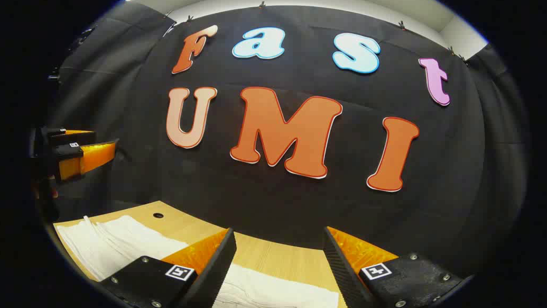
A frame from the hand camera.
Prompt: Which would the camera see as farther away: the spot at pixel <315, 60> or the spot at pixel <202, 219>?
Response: The spot at pixel <202, 219> is more distant.

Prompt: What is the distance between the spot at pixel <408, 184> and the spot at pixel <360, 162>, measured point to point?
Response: 29.4 centimetres or so.

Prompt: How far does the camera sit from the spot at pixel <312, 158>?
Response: Somewhere near 62.5 centimetres.

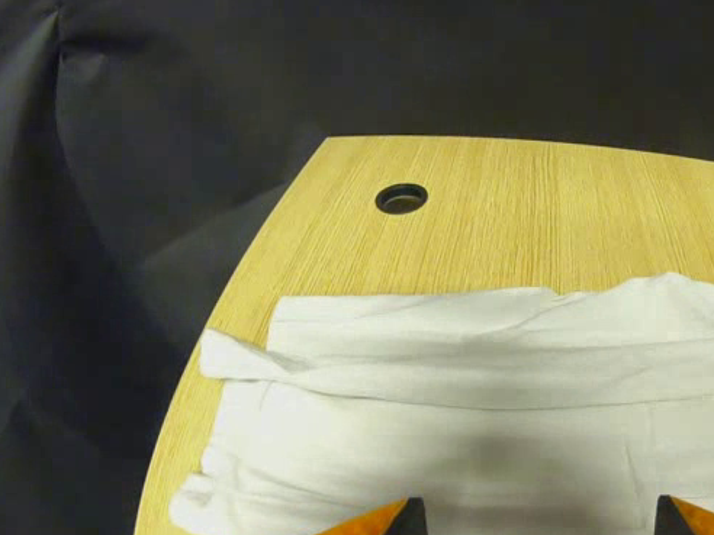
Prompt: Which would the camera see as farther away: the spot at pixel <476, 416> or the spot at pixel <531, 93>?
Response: The spot at pixel <531, 93> is more distant.

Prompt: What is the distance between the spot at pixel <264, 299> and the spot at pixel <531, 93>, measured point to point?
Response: 38.5 centimetres or so.

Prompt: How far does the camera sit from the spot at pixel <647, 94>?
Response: Somewhere near 43.1 centimetres.

